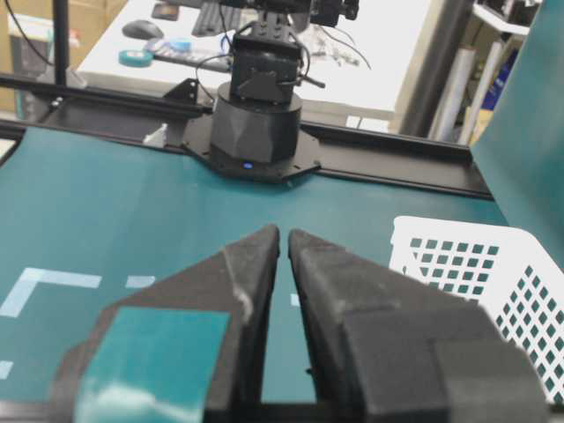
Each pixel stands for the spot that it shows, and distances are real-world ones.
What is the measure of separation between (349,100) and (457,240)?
0.88 metres

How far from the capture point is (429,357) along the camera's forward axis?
0.257 ft

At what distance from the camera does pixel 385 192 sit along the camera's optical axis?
0.83m

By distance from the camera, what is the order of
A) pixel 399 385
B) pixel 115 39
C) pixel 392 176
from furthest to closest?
pixel 115 39, pixel 392 176, pixel 399 385

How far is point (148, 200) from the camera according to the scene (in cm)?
70.7

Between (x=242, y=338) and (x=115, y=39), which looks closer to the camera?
(x=242, y=338)

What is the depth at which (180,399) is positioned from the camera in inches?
3.07

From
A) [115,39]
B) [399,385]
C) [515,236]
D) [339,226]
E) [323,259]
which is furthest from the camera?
[115,39]

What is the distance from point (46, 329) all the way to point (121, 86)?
838 mm

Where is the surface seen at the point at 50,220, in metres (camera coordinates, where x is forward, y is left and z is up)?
(0.637, 0.254, -0.001)

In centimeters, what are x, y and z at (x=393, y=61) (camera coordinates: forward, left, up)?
(169.1, -33.9, 46.9)

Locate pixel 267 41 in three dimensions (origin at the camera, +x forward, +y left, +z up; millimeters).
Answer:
(734, 14, 228)

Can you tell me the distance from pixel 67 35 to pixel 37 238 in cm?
42.7

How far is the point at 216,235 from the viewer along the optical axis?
667 millimetres

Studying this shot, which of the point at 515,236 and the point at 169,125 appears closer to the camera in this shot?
the point at 515,236

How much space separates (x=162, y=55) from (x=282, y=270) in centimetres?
86.9

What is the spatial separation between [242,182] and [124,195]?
0.16m

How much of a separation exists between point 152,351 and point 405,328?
36mm

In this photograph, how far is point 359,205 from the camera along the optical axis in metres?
0.79

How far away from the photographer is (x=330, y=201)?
785 mm

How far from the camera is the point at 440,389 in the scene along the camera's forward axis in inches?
3.03

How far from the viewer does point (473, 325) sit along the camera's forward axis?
8.3 centimetres
